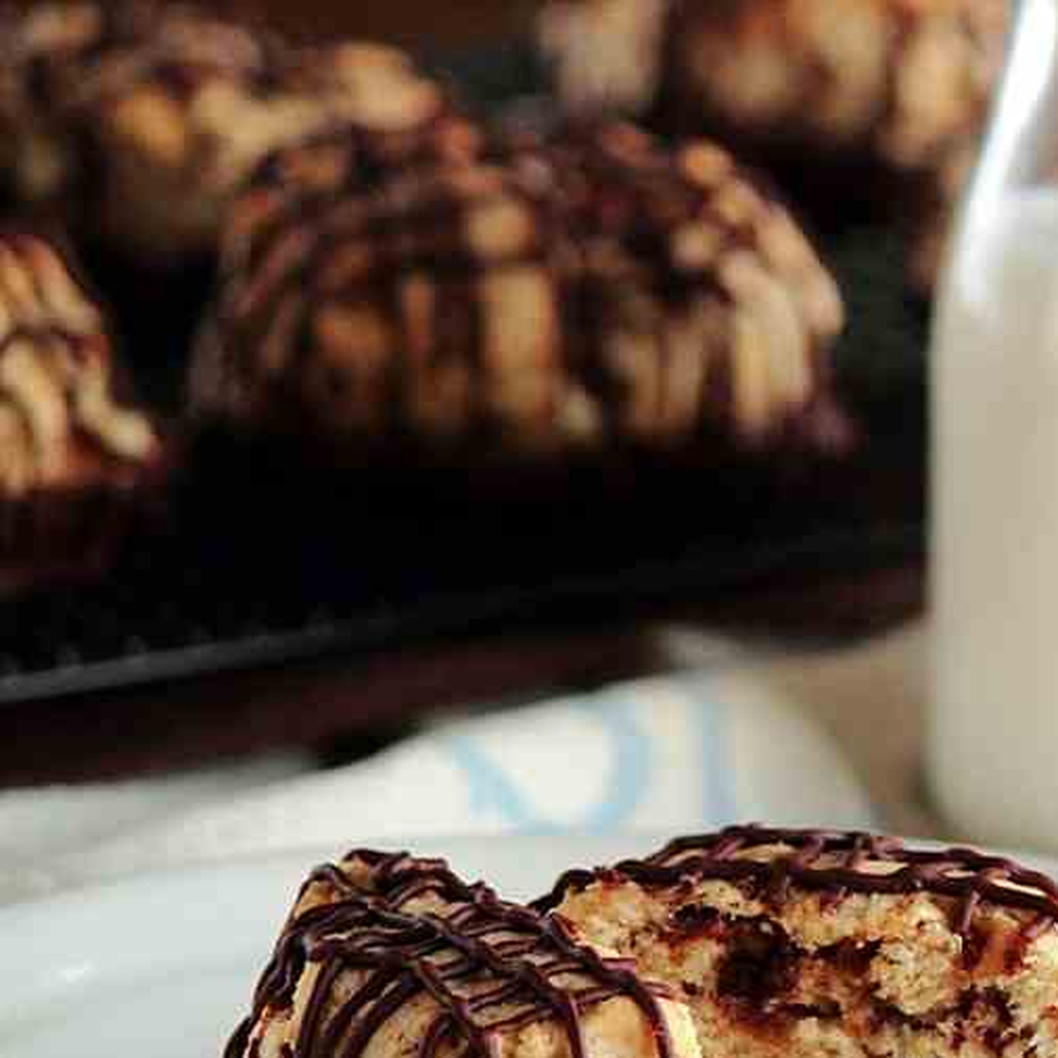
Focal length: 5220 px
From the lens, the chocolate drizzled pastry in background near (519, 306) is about 71.2 cm away.
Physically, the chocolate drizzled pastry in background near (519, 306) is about 8.5 cm in length.
